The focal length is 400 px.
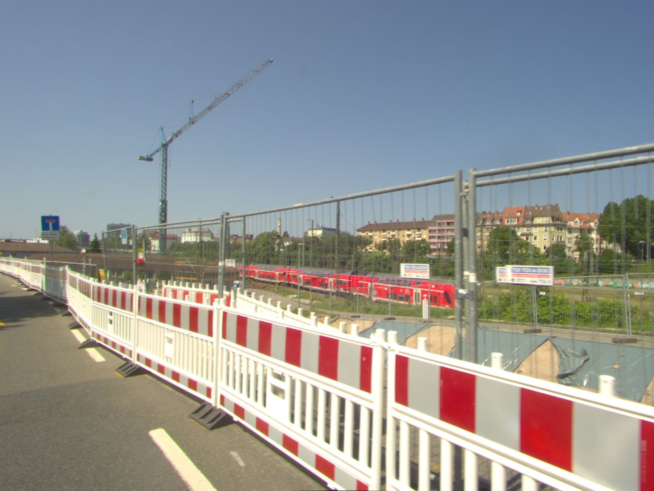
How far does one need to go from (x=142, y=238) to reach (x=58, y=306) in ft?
22.0

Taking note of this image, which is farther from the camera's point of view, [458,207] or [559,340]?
[559,340]

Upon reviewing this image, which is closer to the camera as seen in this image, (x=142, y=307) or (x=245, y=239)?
(x=245, y=239)

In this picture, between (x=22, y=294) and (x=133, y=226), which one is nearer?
(x=133, y=226)

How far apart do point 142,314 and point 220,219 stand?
168 cm

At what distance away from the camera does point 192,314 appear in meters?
4.25

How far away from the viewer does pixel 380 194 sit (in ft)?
9.29

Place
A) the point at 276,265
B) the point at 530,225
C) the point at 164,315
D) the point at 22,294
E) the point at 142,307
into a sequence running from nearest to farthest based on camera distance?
the point at 530,225, the point at 276,265, the point at 164,315, the point at 142,307, the point at 22,294

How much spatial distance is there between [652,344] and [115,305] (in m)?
14.1

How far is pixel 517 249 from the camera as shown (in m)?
2.11

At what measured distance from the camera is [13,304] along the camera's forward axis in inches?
479

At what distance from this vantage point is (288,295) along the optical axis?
6539 cm

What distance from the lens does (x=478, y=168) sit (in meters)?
2.20

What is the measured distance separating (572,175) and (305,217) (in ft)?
7.17

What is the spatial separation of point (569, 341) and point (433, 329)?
6.93 m

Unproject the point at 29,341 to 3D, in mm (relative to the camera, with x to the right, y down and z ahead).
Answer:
(-5245, 1626, 7239)

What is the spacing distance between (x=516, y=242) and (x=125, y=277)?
790cm

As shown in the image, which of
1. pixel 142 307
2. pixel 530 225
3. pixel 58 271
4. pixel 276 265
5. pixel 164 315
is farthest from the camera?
pixel 58 271

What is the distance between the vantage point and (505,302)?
2277 cm

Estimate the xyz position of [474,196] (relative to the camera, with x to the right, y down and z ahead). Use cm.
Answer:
(84, -27, 226)

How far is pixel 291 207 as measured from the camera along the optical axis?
3743 mm

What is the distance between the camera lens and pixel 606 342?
11987mm

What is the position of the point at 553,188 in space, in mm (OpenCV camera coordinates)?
(1243, -304, 2166)
